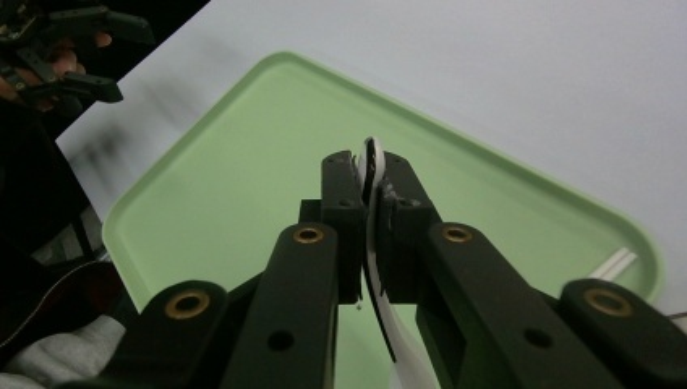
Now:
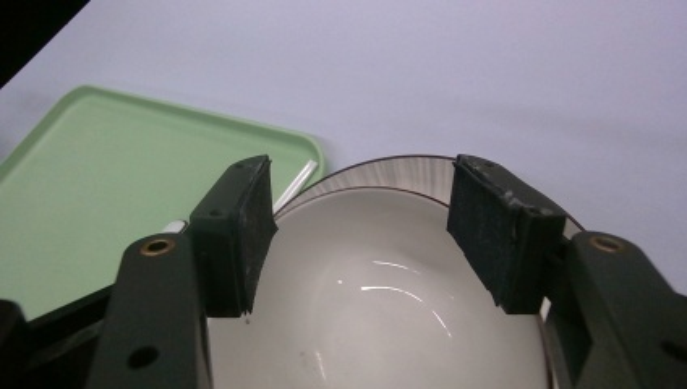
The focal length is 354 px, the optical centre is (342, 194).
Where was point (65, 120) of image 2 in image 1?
[260, 85]
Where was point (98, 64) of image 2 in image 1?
[291, 23]
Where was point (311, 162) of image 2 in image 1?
[627, 252]
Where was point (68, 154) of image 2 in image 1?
[269, 129]
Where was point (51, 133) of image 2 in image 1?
[245, 96]
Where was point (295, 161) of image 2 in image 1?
[597, 240]
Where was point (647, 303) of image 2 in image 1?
on the gripper
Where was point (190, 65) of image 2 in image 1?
[418, 58]
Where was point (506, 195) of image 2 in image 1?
on the gripper
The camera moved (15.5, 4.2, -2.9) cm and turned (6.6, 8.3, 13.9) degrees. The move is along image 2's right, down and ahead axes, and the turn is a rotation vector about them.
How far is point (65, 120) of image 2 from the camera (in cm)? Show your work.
Match in image 1: (260, 85)
Lens distortion: small
Without the rotation = (260, 85) rotated by (-6.6, -8.3, -13.9) degrees = (187, 153)
Parallax in x = 187 − 65 = 122 px
Pixels from centre = 187 − 342 = -155 px
Depth = (focal length × move right − pixels from centre × move ahead) ÷ parallax = (354 × 15.5 − (-155) × (-2.9)) ÷ 122 = (5487 − 449.5) ÷ 122 = 5037.5 ÷ 122 = 41.3 cm
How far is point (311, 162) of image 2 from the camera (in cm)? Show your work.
Match in image 1: (627, 252)
Lens distortion: small
Without the rotation = (627, 252) rotated by (-6.6, -8.3, -13.9) degrees = (564, 227)
Parallax in x = 564 − 311 = 253 px
Pixels from centre = 564 − 342 = 222 px
Depth = (focal length × move right − pixels from centre × move ahead) ÷ parallax = (354 × 15.5 − 222 × (-2.9)) ÷ 253 = (5487 − (-643.8)) ÷ 253 = 6130.8 ÷ 253 = 24.2 cm
